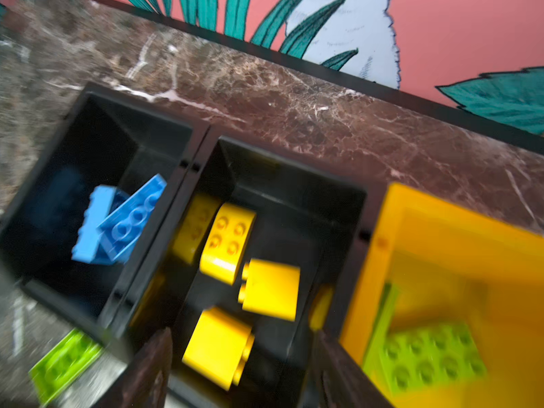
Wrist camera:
- Of the blue brick near (107, 197) or the yellow brick near (223, 251), which one would someone be wrong to call the one on the left in this photo?
= the yellow brick
- Suppose something hits the yellow brick near (223, 251) on the side next to the blue brick near (107, 197). Does the yellow brick near (223, 251) move left or right in the image?
= right
